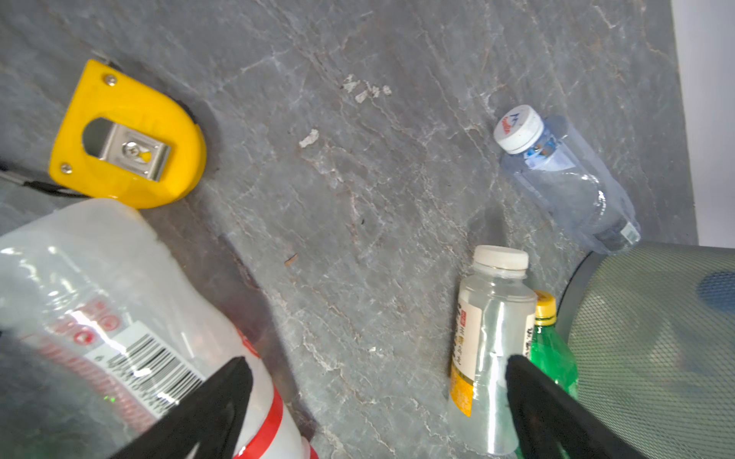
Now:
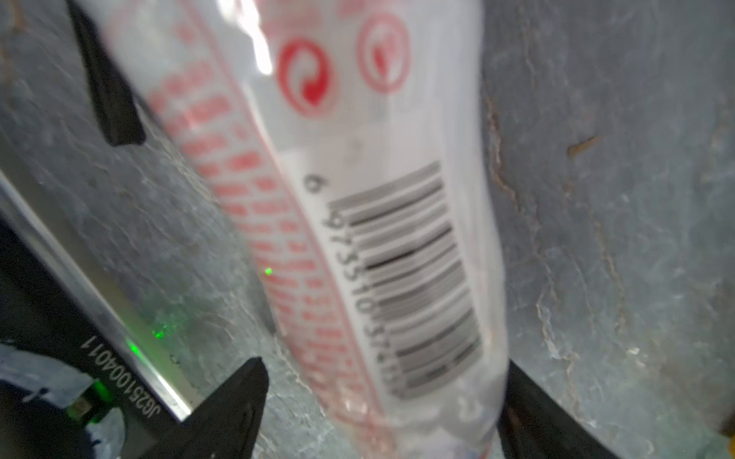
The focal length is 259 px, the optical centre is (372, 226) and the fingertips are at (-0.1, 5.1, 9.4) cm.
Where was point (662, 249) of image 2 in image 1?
[357, 293]
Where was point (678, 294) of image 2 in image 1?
[379, 311]
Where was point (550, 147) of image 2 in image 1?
[275, 265]
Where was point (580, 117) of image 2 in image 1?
[284, 248]
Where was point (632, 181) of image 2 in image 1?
[325, 267]
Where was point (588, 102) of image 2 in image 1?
[285, 241]
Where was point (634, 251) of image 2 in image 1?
[344, 299]
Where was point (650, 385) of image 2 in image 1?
[393, 365]
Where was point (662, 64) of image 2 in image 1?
[313, 218]
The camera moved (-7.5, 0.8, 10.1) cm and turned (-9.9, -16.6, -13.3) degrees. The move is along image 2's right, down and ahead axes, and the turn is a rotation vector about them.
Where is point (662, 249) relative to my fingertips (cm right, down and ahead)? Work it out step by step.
In image 1: (357, 293)
Lens distortion: small
Corrected for the turn = (357, 293) rotated by (9.9, 16.6, 13.3) degrees = (422, 251)
Parallax in x = 422 - 662 = -240 px
Pixels from centre = 422 - 372 = 50 px
Depth = (focal length * move right - pixels from centre * move ahead) / parallax = (259 * (-7.5) - 50 * 10.1) / (-240) = (-1942.5 - 505) / (-240) = -2447.5 / (-240) = 10.2 cm
Right of the camera = (x - centre x) * depth / focal length = (662 - 372) * 10.2 / 259 = 11.4 cm
Down from the camera = (y - centre y) * depth / focal length = (249 - 226) * 10.2 / 259 = 0.9 cm
From the fingertips = (right, down, depth) - fingertips = (11.4, 0.9, 10.2) - (-0.1, 5.1, 9.4) = (11.5, -4.2, 0.8) cm
If I closed now, would that point be between the fingertips? no
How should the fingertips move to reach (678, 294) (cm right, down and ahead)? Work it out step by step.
In image 1: (379, 311)
Lens distortion: small
Corrected for the turn = (379, 311) rotated by (9.9, 16.6, 13.3) degrees = (439, 274)
Parallax in x = 439 - 678 = -239 px
Pixels from centre = 439 - 372 = 67 px
Depth = (focal length * move right - pixels from centre * move ahead) / parallax = (259 * (-7.5) - 67 * 10.1) / (-239) = (-1942.5 - 676.7) / (-239) = -2619.2 / (-239) = 11.0 cm
Right of the camera ~ 13.1 cm
Down from the camera ~ 2.7 cm
From the fingertips = (right, down, depth) - fingertips = (13.1, 2.7, 11.0) - (-0.1, 5.1, 9.4) = (13.2, -2.4, 1.6) cm
If I closed now, would that point be between the fingertips? no
